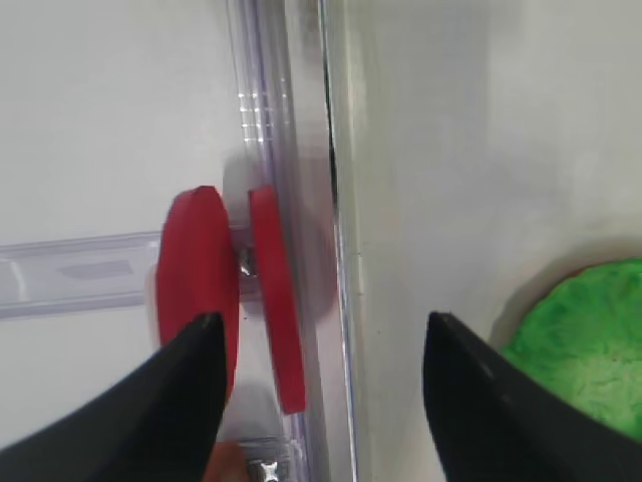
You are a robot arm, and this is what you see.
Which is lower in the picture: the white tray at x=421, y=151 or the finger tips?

In the picture, the finger tips appear lower than the white tray at x=421, y=151.

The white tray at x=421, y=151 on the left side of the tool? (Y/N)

N

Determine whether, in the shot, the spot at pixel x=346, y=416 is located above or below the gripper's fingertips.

The spot at pixel x=346, y=416 appears below the gripper's fingertips in the shot.

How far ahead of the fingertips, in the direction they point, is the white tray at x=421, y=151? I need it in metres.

The gripper's remaining advance to be level with the white tray at x=421, y=151 is 0.104 m.

